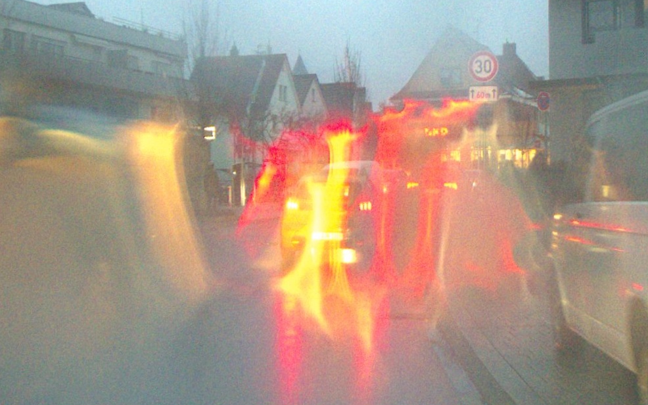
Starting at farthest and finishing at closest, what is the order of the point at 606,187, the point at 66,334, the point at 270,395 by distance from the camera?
the point at 66,334 → the point at 606,187 → the point at 270,395

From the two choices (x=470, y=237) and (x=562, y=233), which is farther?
(x=470, y=237)

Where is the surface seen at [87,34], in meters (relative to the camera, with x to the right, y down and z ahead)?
(-13.85, -9.40, 61.40)

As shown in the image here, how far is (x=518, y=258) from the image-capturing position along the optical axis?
20541 mm

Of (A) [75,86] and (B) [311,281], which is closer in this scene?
(B) [311,281]

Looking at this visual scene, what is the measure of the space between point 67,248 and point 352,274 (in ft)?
26.4

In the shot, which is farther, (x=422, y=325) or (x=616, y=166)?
(x=422, y=325)

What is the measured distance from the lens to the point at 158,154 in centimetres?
3811

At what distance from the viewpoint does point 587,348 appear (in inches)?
339

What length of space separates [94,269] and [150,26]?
4762 cm

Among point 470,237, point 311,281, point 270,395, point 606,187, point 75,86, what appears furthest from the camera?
point 75,86

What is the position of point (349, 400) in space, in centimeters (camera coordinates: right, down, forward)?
(17, 128, 730)

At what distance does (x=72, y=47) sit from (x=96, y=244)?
130 ft

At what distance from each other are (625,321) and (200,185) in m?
35.1

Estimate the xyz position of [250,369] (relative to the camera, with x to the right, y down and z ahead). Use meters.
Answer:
(-0.58, 1.24, 8.33)

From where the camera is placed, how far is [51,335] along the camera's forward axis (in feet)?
31.4

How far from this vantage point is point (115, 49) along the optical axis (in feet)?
213

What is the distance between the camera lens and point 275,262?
1751 cm

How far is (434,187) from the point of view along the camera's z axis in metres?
33.0

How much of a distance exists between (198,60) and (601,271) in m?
28.1

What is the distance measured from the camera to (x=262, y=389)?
7.62 metres

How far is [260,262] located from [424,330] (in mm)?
7022

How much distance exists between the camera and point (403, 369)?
27.5 feet
